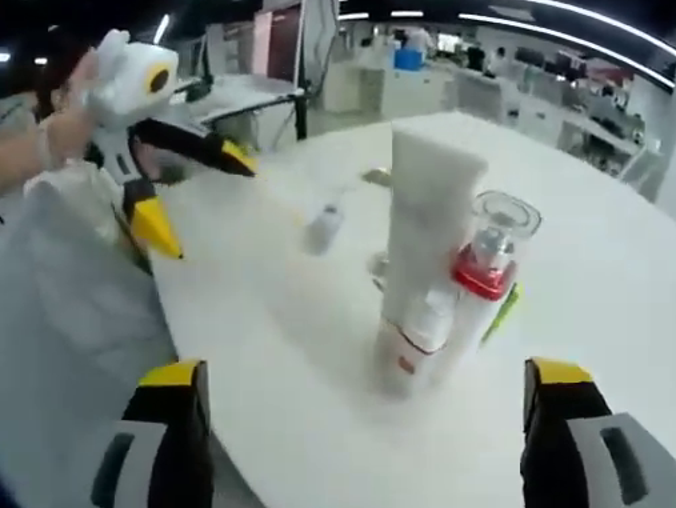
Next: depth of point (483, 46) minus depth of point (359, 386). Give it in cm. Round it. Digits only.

292

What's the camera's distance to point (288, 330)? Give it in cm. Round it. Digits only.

27

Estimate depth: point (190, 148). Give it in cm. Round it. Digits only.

21

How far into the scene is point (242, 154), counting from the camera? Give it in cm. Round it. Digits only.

21

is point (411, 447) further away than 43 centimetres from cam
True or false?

false

